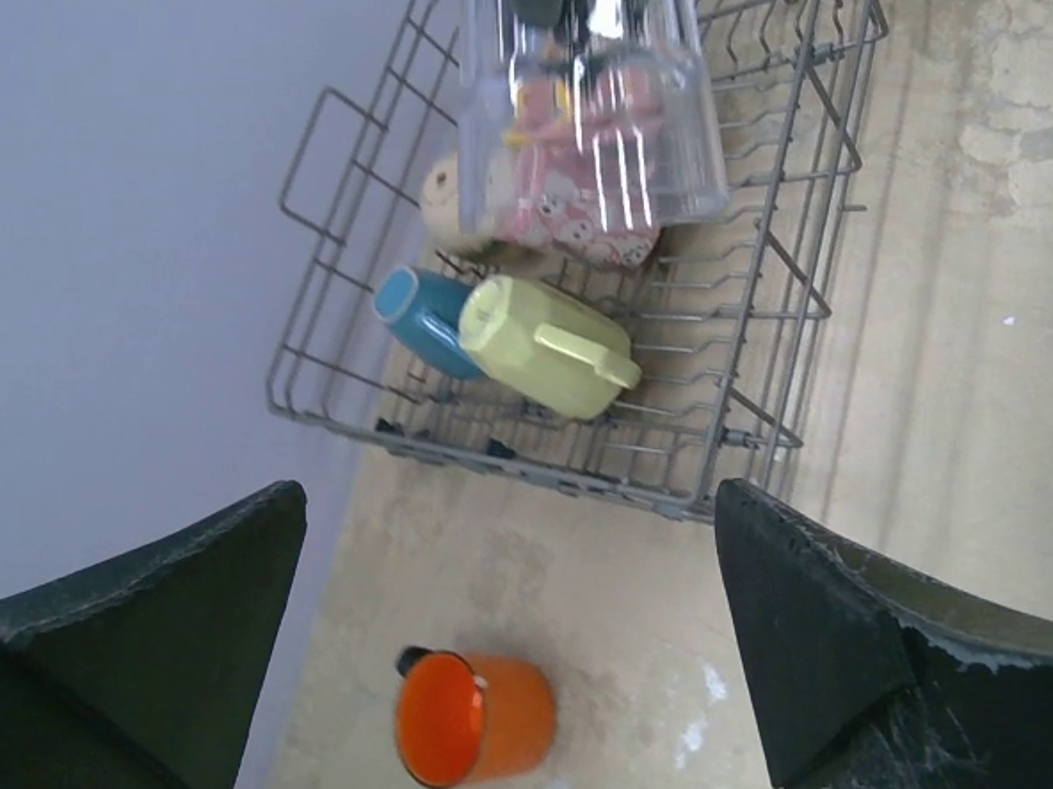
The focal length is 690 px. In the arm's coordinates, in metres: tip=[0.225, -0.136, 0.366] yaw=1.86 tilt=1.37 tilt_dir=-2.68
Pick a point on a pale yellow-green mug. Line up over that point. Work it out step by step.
Pale yellow-green mug: at (539, 342)
Where the gripper would land: (919, 645)
Gap right in the picture ≈ -0.161 m
Gap up in the picture ≈ 0.195 m
Picture right, in the arm's axes = (cos(yaw), sin(yaw)) = (cos(1.86), sin(1.86)) = (-0.285, 0.958)
Picture up, in the arm's axes = (-sin(yaw), cos(yaw)) = (-0.958, -0.285)
Move = gap right × picture right + gap up × picture up = -0.161 × (-0.285, 0.958) + 0.195 × (-0.958, -0.285) = (-0.141, -0.210) m
Goal = tip + move = (0.225, -0.136) + (-0.141, -0.210) = (0.084, -0.346) m
Distance to move = √((-0.141)² + (-0.210)²) = 0.253 m
Lined up before the move (within 0.02 m)? 0.253 ≥ 0.02, so no
